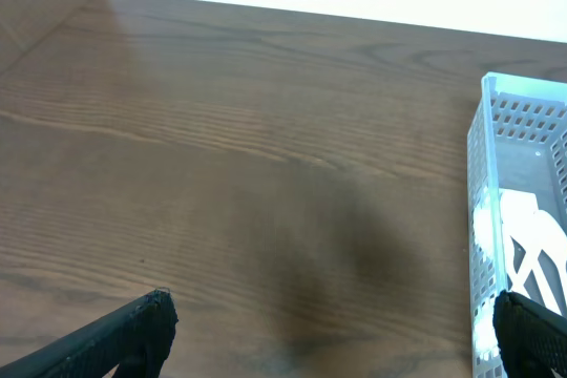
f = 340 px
Left or right of the gripper: the white spoon at (553, 237)?
Answer: right
Would moving the gripper 6 in in its pointing direction leave it still before the white spoon at (553, 237)?
Answer: yes
The basket at (544, 146): nearer than 8.8 in to the end effector's fingertips?
Answer: no
